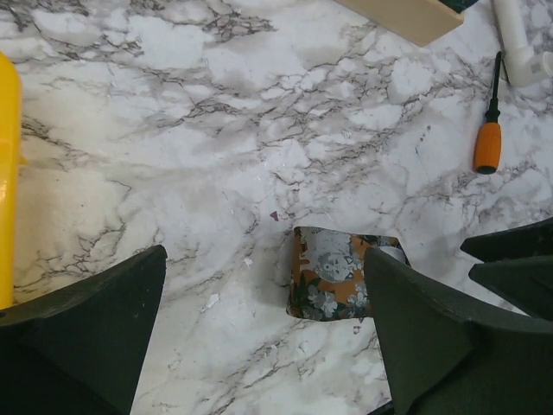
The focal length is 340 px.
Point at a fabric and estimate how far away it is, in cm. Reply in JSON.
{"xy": [327, 285], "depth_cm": 24.7}
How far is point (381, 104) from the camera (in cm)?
36.2
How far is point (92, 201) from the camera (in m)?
0.234
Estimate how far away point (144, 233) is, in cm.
24.8
